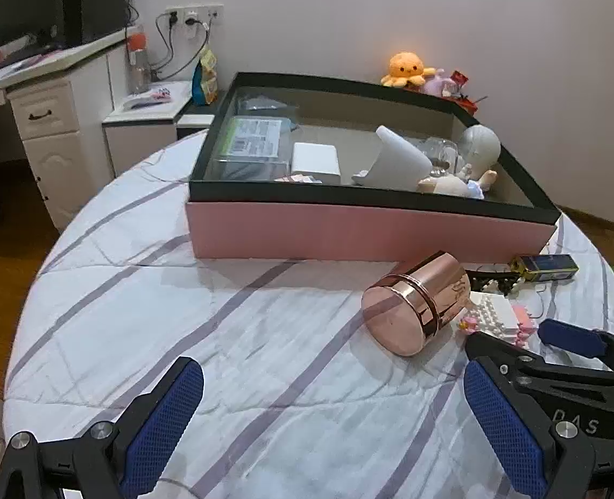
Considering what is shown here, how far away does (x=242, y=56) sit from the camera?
120.7 centimetres

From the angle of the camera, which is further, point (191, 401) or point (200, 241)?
point (200, 241)

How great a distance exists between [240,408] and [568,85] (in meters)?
1.94

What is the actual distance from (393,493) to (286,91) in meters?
0.39

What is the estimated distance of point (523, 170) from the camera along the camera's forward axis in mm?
258

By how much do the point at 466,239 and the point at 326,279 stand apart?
108 mm

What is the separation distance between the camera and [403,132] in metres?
0.39

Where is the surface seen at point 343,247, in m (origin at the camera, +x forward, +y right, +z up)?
(0.221, 0.024, 0.001)

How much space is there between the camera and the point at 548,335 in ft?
0.61

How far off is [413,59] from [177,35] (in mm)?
959

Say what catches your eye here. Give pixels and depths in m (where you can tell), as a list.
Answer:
- orange plush octopus [411, 68]: 1.077 m
- rose-gold canister [417, 302]: 0.159 m
- monitor [27, 20]
- blue box [549, 267]: 0.232 m

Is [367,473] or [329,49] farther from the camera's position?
[329,49]

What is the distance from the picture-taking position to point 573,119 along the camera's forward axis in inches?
50.47

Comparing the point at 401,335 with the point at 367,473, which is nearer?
the point at 367,473

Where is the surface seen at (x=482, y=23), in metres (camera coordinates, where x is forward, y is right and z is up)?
(1.039, 0.730, 0.997)

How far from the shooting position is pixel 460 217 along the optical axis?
0.21 metres

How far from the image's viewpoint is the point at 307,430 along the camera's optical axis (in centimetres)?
14.3

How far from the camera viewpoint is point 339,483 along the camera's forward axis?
0.409 ft
